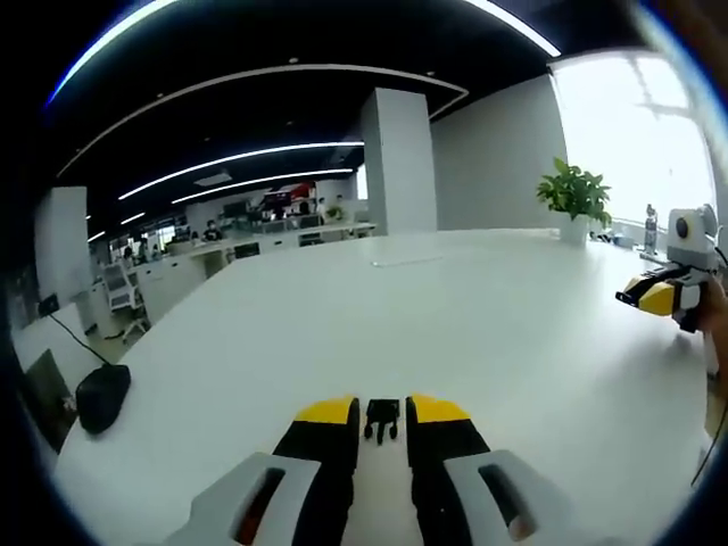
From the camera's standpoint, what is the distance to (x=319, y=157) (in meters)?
5.073

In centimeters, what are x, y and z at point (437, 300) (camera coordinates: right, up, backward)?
(8.3, -1.9, -31.3)

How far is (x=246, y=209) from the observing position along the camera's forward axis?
4.897m

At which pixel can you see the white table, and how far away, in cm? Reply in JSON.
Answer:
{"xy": [455, 319], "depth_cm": 25.7}

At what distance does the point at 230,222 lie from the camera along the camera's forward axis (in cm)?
484.2

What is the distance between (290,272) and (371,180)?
288.1cm

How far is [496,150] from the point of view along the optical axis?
241.7 cm

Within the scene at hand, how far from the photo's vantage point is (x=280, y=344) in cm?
23.1

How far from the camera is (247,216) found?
16.220 feet

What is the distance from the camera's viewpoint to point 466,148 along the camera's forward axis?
2.904 m

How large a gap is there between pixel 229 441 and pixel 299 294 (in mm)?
293

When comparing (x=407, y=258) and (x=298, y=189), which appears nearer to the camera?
(x=407, y=258)

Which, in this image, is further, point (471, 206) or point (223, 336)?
point (471, 206)

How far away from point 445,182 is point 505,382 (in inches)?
158.05

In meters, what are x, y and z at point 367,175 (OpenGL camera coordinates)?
(-0.100, 1.568, -3.150)

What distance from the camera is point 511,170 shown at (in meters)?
2.304

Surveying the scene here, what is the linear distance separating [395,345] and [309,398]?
94 millimetres

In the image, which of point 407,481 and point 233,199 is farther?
point 233,199
